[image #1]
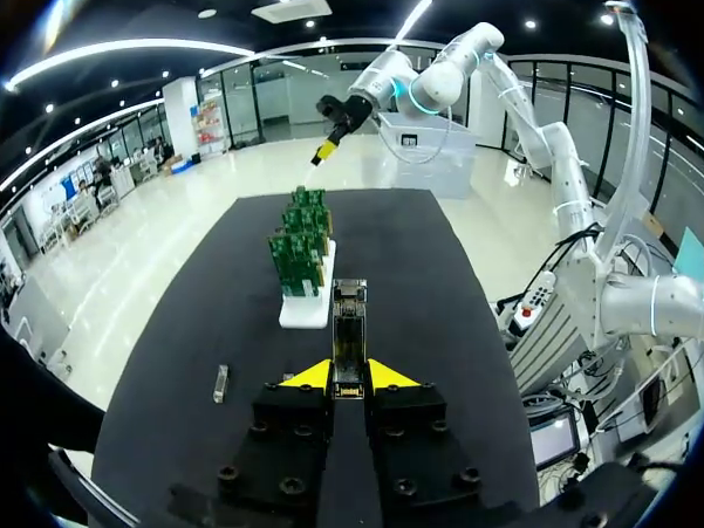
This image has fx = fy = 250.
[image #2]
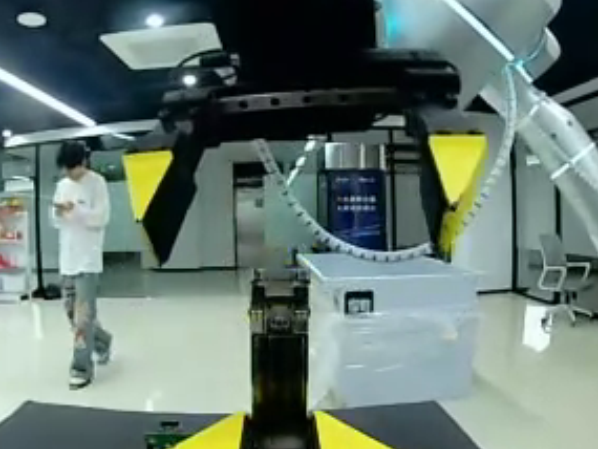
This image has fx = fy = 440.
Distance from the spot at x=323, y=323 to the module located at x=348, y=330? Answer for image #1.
0.280 m
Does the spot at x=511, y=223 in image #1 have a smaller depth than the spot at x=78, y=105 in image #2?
yes
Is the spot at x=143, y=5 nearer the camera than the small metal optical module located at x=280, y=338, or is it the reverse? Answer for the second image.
the small metal optical module located at x=280, y=338
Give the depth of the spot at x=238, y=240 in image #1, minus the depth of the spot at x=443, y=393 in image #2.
-1.774 m
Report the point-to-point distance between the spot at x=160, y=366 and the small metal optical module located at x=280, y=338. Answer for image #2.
3.278 m
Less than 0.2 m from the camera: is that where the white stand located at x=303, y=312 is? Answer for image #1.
no
